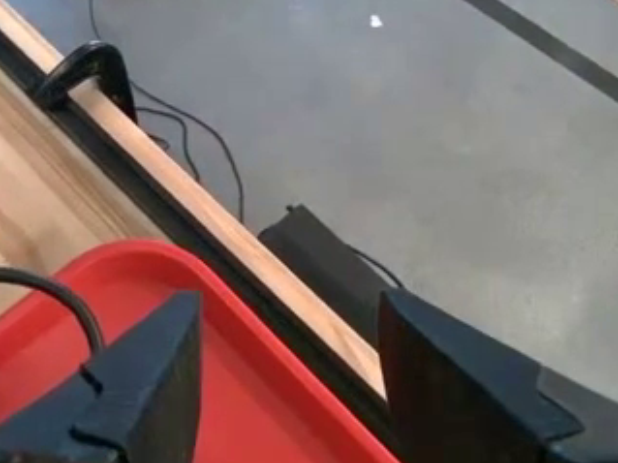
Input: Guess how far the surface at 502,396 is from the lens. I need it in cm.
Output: Approx. 7.2 centimetres
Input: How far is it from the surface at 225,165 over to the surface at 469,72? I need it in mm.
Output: Approx. 704 millimetres
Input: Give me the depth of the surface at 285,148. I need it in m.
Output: Approx. 1.525 metres
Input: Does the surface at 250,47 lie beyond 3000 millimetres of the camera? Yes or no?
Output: No
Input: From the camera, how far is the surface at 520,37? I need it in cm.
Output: Approx. 176.6 centimetres
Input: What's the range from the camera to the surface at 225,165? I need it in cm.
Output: Approx. 148.3 centimetres
